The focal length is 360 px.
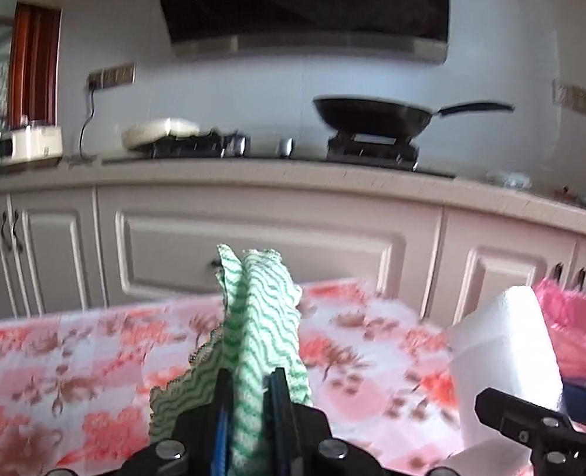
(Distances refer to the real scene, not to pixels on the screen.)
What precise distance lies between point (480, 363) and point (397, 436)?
15.7cm

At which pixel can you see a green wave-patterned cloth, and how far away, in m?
[259, 328], 0.109 m

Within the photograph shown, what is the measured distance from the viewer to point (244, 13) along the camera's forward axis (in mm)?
969

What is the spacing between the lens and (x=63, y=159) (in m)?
1.285

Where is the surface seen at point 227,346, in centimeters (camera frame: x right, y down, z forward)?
(-2.0, 3.4, 10.7)

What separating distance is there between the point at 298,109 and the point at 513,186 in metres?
0.709

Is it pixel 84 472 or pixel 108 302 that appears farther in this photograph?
pixel 108 302

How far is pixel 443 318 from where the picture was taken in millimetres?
636

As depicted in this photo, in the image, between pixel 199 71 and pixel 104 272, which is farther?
pixel 199 71

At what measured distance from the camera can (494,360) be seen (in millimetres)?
150

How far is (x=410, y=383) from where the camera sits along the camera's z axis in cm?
34.8

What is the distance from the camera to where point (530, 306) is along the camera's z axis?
0.154 meters

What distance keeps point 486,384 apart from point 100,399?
1.043ft

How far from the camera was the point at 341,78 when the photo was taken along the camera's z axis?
1096 millimetres

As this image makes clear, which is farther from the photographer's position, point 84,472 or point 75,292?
point 75,292

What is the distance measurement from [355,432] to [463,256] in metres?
0.435

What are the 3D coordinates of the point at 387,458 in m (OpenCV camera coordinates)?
(0.082, 0.173, 0.245)

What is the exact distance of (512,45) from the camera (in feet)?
3.048
